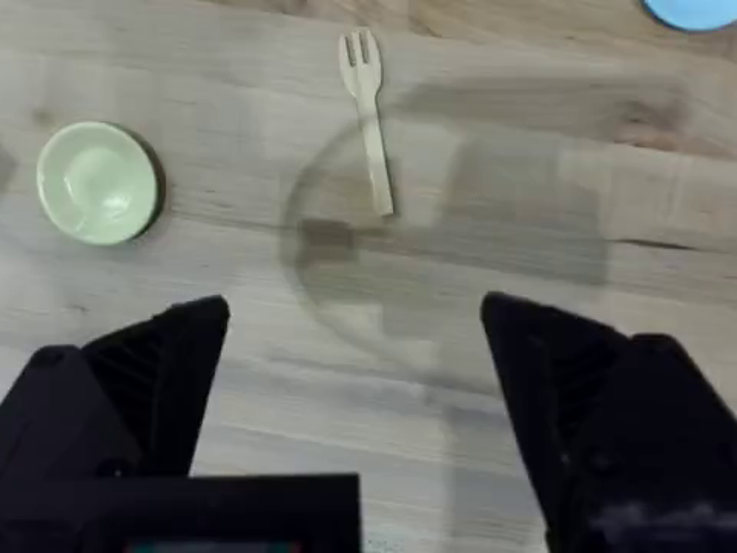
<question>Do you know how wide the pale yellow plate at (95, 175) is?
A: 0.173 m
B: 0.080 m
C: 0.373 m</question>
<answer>B</answer>
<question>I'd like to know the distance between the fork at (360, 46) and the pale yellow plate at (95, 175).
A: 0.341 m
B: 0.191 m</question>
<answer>B</answer>
